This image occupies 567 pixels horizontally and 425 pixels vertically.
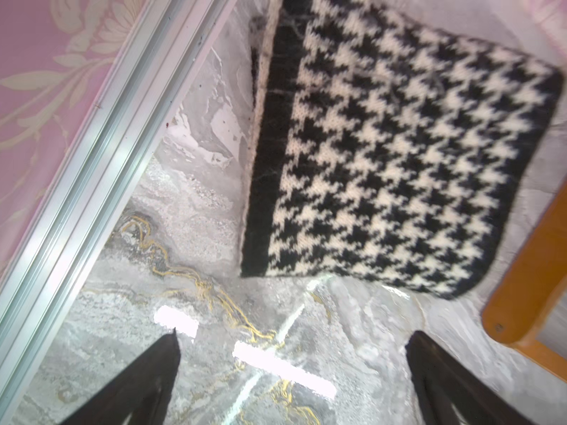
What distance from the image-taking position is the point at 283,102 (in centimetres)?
13.7

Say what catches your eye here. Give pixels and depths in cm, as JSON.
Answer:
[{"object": "aluminium frame rail", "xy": [77, 176], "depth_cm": 18.0}]

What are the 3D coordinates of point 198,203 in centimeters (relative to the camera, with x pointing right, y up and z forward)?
(-6.7, 0.7, 19.2)

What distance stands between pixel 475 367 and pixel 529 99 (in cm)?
26.3

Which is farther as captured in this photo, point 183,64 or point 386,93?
point 183,64

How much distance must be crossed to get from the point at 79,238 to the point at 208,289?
10.1 centimetres

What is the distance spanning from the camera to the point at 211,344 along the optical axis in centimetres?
21.2

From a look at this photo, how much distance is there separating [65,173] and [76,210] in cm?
2.6

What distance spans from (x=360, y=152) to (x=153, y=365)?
0.14 metres

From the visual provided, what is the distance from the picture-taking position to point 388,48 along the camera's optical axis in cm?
14.8

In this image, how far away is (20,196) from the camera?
19.0 cm

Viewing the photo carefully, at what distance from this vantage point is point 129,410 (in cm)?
7.1

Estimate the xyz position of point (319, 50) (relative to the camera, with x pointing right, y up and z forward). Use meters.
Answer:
(0.021, 0.090, 0.139)

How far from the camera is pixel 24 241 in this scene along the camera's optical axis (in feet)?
0.60

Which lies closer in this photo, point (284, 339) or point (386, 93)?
point (386, 93)

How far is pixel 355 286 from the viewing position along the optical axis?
0.22m

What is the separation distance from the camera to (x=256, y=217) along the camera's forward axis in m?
0.14

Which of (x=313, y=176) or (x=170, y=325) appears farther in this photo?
(x=170, y=325)
